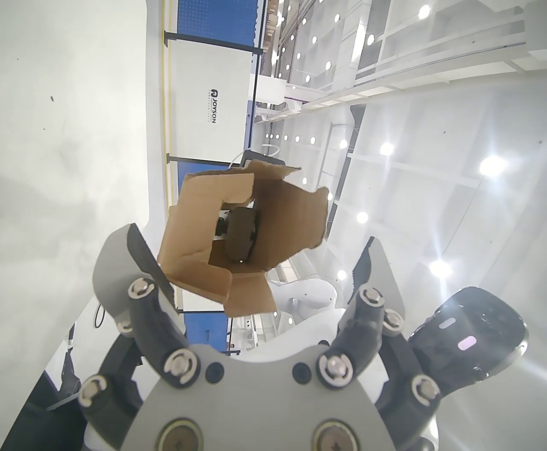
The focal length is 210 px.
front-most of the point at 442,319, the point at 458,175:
The point at 442,319.
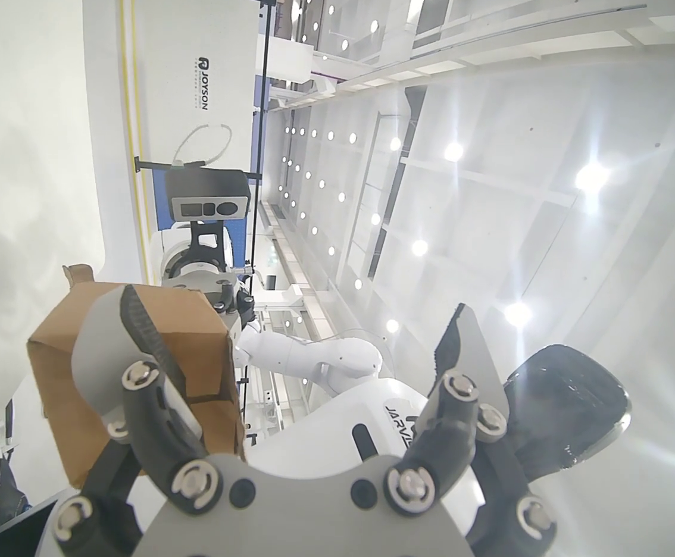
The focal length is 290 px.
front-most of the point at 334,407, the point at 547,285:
The point at 334,407.
